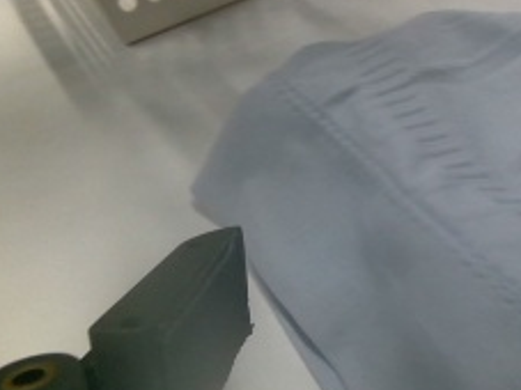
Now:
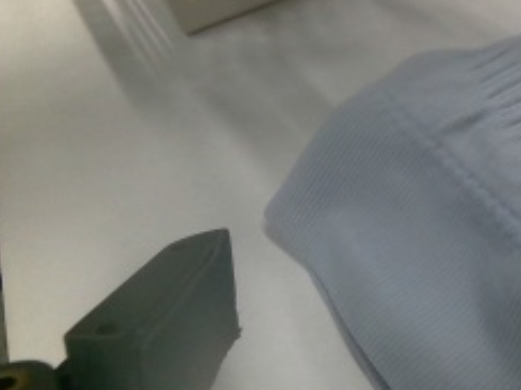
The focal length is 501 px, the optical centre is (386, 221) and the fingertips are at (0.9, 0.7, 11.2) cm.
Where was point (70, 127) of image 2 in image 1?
[19, 131]
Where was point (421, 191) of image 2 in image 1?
[312, 158]
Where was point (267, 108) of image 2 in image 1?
[197, 106]
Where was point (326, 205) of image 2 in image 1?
[241, 178]
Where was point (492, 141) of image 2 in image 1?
[363, 108]
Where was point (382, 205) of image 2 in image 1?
[284, 172]
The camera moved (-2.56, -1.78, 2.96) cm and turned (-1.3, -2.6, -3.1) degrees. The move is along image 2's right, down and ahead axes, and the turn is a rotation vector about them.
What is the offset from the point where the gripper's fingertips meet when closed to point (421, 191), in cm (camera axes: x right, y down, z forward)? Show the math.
In image 1: (312, 158)
Lens distortion: small
Corrected for the turn = (312, 158) rotated by (1.3, 2.6, 3.1) degrees = (339, 144)
Parallax in x = 339 − 421 = -82 px
Pixels from centre = 339 − 386 = -47 px
Depth = (focal length × move right − pixels from centre × move ahead) ÷ parallax = (501 × (-2.56) − (-47) × 2.96) ÷ (-82) = (-1282.56 − (-139.12)) ÷ (-82) = -1143.44 ÷ (-82) = 13.9 cm
Right of the camera = (x − centre x) × depth ÷ focal length = (421 − 386) × 13.9 ÷ 501 = 1.0 cm
Down from the camera = (y − centre y) × depth ÷ focal length = (191 − 221) × 13.9 ÷ 501 = -0.8 cm
Offset = (right, down, depth) − fingertips = (1.0, -0.8, 13.9) − (0.9, 0.7, 11.2) = (0.1, -1.5, 2.7) cm
Between the fingers? no
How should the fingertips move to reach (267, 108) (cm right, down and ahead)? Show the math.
In image 1: (197, 106)
Lens distortion: small
Corrected for the turn = (197, 106) rotated by (1.3, 2.6, 3.1) degrees = (228, 87)
Parallax in x = 228 − 267 = -39 px
Pixels from centre = 228 − 386 = -158 px
Depth = (focal length × move right − pixels from centre × move ahead) ÷ parallax = (501 × (-2.56) − (-158) × 2.96) ÷ (-39) = (-1282.56 − (-467.68)) ÷ (-39) = -814.88 ÷ (-39) = 20.9 cm
Right of the camera = (x − centre x) × depth ÷ focal length = (267 − 386) × 20.9 ÷ 501 = -5.0 cm
Down from the camera = (y − centre y) × depth ÷ focal length = (108 − 221) × 20.9 ÷ 501 = -4.7 cm
Offset = (right, down, depth) − fingertips = (-5.0, -4.7, 20.9) − (0.9, 0.7, 11.2) = (-5.9, -5.4, 9.7) cm
Between the fingers? no
